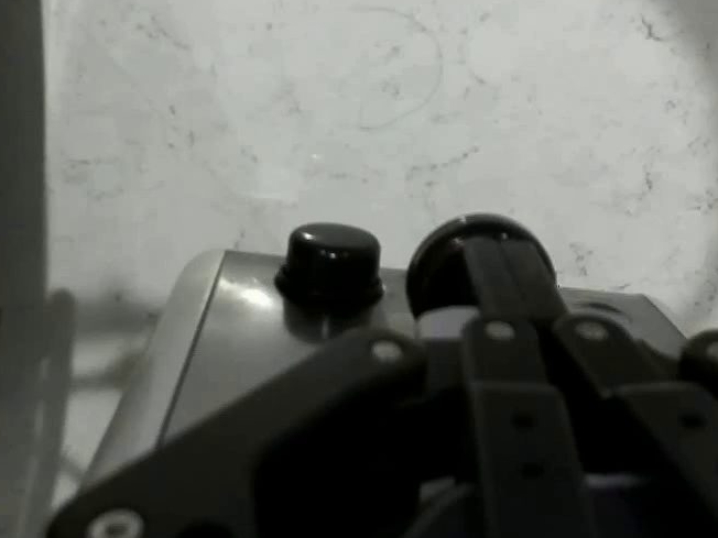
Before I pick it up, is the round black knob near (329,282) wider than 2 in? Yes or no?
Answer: no
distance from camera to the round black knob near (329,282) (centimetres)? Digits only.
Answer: 21.0
